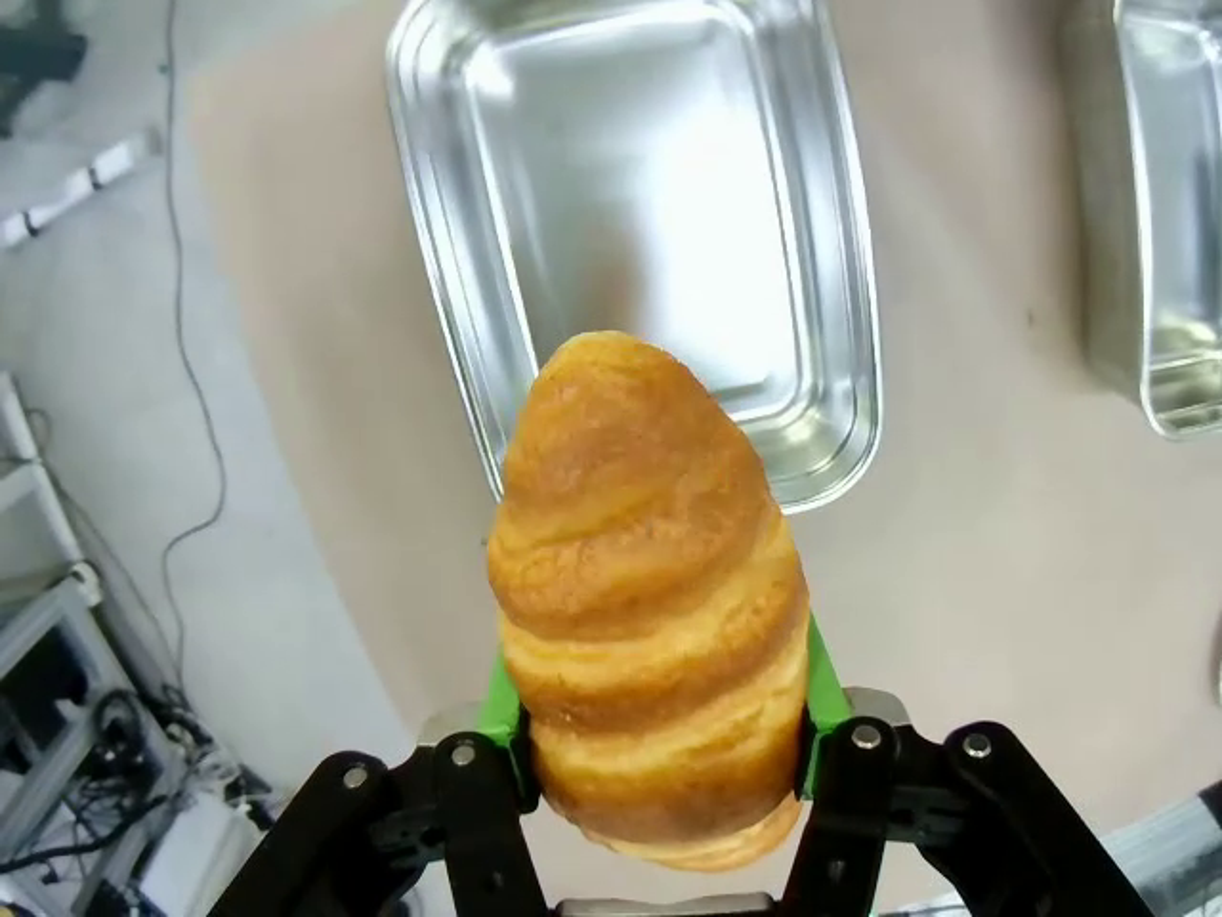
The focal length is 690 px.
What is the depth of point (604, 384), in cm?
9.7
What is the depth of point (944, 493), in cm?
27.9
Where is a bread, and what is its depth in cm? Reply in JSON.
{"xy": [648, 600], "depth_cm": 9.8}
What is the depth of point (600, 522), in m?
0.098
